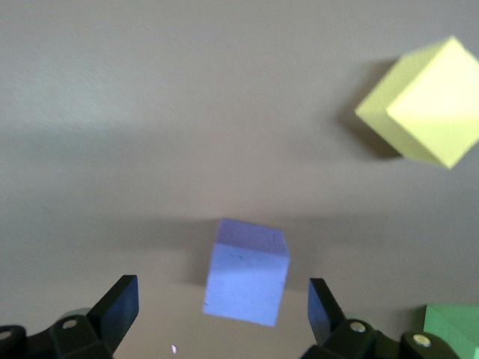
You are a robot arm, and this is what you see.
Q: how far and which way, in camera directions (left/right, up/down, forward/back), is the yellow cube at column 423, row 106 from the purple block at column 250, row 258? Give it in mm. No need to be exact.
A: right: 113 millimetres / up: 108 millimetres / back: 33 millimetres
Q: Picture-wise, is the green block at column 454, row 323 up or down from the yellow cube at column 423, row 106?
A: down
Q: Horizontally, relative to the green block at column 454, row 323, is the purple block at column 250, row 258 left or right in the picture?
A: left
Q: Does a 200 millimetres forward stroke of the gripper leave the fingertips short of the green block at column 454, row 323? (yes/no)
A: no
